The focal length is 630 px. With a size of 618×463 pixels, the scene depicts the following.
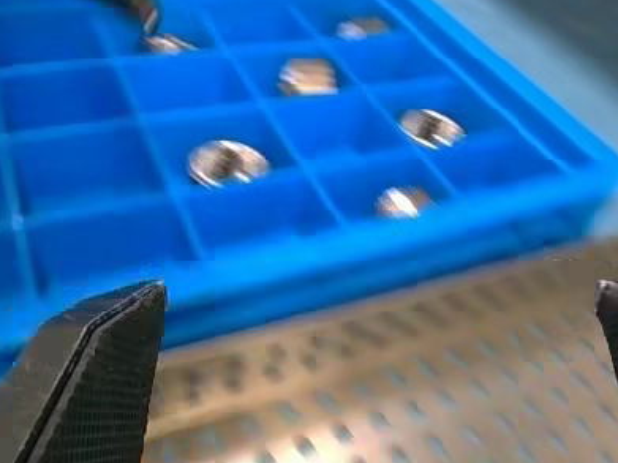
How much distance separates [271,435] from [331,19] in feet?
0.861

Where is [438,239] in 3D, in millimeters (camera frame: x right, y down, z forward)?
(46, 3, 223)

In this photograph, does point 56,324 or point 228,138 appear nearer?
point 56,324

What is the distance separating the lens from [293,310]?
0.216m

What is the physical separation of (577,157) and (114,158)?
0.201m

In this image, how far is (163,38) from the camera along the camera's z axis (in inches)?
12.84

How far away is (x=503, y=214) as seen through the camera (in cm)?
23.5

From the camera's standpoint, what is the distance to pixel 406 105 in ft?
1.066

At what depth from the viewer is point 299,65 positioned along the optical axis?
1.064 ft

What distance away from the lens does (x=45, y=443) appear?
0.201 ft

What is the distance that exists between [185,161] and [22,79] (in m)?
0.080

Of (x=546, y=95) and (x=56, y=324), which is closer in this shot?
(x=56, y=324)

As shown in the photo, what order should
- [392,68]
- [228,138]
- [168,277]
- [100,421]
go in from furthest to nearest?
[392,68] > [228,138] > [168,277] > [100,421]

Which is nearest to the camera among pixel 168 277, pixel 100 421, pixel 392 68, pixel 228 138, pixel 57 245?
pixel 100 421

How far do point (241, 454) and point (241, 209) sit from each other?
95 mm

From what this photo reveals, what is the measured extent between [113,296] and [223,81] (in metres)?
0.247

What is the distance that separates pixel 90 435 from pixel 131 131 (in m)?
0.208

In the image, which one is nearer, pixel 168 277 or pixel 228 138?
pixel 168 277

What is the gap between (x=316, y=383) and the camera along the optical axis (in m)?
0.232

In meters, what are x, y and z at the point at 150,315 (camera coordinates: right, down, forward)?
(-0.024, 0.013, 0.094)

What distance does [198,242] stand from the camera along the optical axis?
226mm

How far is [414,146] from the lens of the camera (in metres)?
0.284

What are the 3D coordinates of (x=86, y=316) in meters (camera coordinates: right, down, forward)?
(-0.029, 0.011, 0.080)
